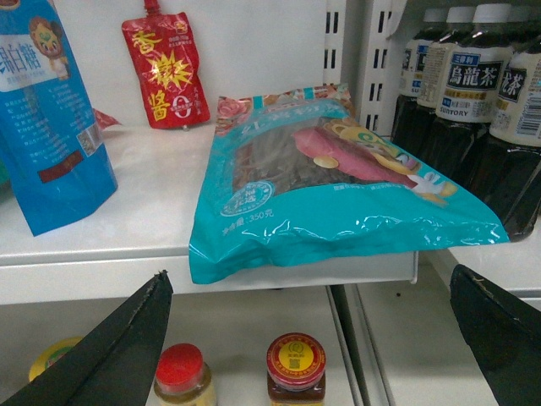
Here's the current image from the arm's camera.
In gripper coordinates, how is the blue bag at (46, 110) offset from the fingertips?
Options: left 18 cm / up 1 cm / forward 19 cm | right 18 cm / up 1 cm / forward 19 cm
left 18 cm / up 1 cm / forward 19 cm
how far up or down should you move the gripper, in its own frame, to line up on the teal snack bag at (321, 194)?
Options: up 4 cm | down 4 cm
down 4 cm
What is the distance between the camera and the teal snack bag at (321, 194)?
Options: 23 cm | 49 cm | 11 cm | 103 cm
23 cm
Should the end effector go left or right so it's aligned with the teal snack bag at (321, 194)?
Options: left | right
right
